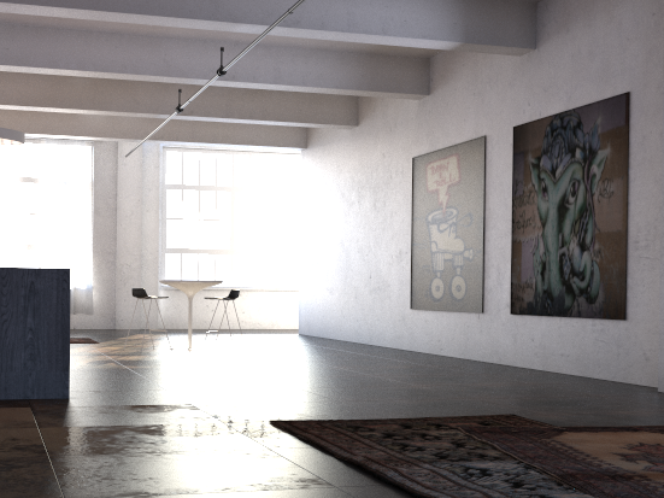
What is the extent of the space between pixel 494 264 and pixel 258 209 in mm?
10875

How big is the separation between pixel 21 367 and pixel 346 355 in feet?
21.2

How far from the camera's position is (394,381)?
970 cm

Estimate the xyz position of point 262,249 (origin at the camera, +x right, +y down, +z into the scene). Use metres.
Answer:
(-1.49, 0.00, 22.76)

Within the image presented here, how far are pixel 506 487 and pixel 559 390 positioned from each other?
16.0 ft

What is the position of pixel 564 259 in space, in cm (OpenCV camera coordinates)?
(239, 11, 1101)

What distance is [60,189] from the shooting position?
69.8 ft

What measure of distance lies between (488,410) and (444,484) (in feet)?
10.0

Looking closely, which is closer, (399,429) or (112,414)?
(399,429)

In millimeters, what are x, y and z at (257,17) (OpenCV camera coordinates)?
(-751, -2306, 10786)

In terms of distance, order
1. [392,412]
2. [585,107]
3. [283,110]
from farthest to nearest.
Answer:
[283,110], [585,107], [392,412]

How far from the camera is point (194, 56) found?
13.5m

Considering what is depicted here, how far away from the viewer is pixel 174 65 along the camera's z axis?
1345 cm

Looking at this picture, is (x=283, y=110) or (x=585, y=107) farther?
(x=283, y=110)

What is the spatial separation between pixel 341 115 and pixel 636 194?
26.1ft

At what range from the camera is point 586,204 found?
34.9 ft

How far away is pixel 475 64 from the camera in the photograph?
13.2 m

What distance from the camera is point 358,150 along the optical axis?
17204mm

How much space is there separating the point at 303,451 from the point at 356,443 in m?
0.34

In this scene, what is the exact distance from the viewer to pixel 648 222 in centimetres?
965

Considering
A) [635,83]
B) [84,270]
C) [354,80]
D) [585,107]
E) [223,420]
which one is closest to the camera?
[223,420]

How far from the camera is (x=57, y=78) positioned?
15.8 metres

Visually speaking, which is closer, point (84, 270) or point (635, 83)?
point (635, 83)
